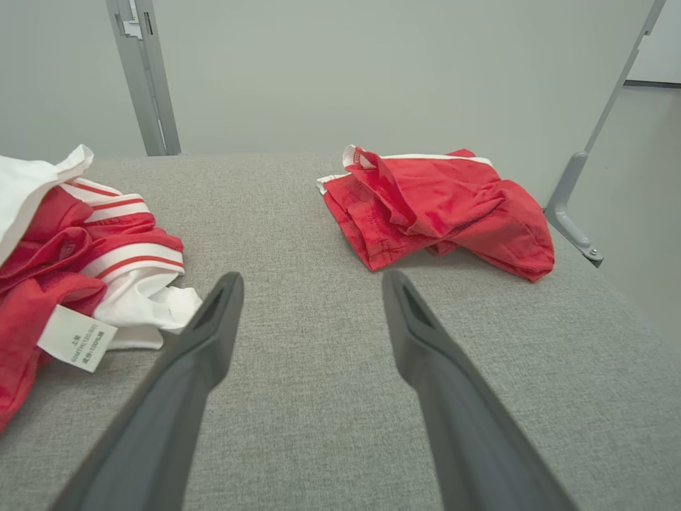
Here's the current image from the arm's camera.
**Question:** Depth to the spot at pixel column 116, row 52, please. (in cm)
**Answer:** 55.6 cm.

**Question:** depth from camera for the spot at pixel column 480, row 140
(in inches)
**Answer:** 32.9 in.

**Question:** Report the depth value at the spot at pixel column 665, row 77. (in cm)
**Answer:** 282.0 cm.

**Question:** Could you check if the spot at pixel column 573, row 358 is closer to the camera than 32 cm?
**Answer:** Yes.

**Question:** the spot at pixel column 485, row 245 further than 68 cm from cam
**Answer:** No.

